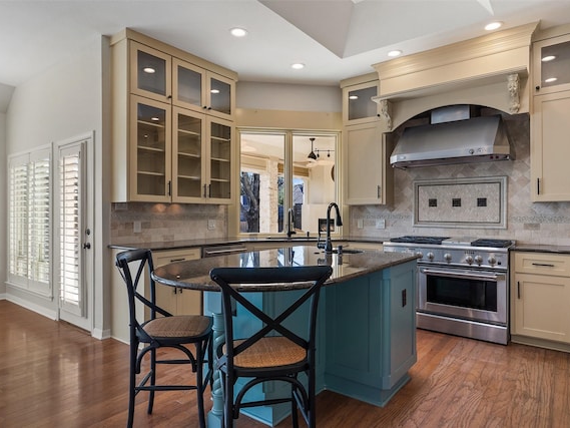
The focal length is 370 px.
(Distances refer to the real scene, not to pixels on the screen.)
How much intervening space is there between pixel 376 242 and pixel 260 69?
2406mm

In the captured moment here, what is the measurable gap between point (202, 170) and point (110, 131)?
0.99 m

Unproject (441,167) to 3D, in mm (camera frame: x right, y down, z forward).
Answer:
(1785, -526, 4205)

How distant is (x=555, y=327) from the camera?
3126 mm

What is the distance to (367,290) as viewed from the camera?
91.2 inches

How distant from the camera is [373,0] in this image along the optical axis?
11.2 ft

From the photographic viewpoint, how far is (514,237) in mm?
3747

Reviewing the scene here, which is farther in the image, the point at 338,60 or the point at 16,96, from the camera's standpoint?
the point at 16,96

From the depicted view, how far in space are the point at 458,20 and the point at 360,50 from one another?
942mm

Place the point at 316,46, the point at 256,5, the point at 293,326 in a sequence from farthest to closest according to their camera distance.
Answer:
the point at 316,46, the point at 256,5, the point at 293,326

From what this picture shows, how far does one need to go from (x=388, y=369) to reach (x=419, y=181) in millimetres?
2662

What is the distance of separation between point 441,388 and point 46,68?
17.0 ft

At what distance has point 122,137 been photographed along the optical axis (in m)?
3.52

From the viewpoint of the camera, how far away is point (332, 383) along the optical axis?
2.47 m

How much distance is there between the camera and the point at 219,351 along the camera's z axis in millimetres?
1742

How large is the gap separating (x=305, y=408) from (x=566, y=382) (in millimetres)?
2133

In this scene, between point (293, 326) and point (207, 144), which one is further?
point (207, 144)

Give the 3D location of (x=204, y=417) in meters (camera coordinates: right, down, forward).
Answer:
(-0.44, 1.11, 2.05)

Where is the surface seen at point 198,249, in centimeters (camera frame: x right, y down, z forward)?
(-85, 35, 371)

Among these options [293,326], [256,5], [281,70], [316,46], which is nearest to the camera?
[293,326]

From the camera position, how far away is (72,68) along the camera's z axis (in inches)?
159

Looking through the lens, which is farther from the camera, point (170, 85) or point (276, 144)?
point (276, 144)

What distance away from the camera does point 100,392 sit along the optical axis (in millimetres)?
2505
